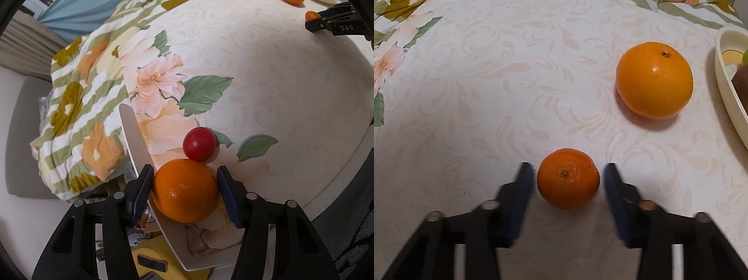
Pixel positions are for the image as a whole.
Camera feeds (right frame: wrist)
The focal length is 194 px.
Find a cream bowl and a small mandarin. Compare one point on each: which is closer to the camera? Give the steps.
Cream bowl: at (730, 97), depth ≈ 12.1 cm
Small mandarin: at (568, 183), depth ≈ 9.6 cm
Depths: 9.6 < 12.1
Answer: small mandarin
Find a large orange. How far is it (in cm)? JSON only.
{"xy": [654, 79], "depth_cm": 10.8}
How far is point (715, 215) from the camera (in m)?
0.107
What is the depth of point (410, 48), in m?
0.183
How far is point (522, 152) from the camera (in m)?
0.131
